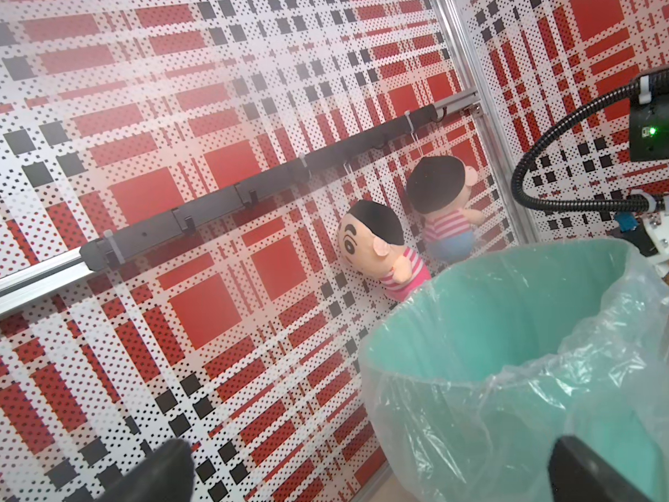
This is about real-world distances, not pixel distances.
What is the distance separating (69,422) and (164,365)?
0.101 m

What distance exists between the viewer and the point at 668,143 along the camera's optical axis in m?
0.273

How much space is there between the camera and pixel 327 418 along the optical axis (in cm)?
60.1

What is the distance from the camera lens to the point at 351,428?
62.3cm

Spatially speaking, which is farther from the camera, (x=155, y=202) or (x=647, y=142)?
(x=155, y=202)

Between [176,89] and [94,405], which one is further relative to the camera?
[176,89]

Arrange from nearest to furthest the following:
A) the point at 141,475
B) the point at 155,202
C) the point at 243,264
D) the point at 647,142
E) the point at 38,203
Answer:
the point at 141,475, the point at 647,142, the point at 38,203, the point at 155,202, the point at 243,264

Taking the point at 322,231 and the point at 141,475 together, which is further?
the point at 322,231

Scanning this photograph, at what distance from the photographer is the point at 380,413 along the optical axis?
288 millimetres

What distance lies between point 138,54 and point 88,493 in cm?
48.2

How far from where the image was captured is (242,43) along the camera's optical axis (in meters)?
0.560

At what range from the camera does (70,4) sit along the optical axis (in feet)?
1.500

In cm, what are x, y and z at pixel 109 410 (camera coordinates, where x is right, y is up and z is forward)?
(-25.3, -16.9, 45.2)

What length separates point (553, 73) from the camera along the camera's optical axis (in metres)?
0.684

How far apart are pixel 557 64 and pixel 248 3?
1.854 ft

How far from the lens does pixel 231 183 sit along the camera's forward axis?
53.7 centimetres

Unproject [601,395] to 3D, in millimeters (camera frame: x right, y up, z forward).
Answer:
(141, -71, 185)

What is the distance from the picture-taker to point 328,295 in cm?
61.5

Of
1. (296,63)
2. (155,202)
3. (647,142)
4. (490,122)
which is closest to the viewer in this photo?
(647,142)

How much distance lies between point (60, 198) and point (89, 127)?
0.083 meters

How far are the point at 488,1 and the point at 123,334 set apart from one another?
838 mm

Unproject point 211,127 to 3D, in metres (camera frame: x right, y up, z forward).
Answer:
(-0.167, 0.160, 0.529)

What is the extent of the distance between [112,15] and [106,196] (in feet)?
0.690
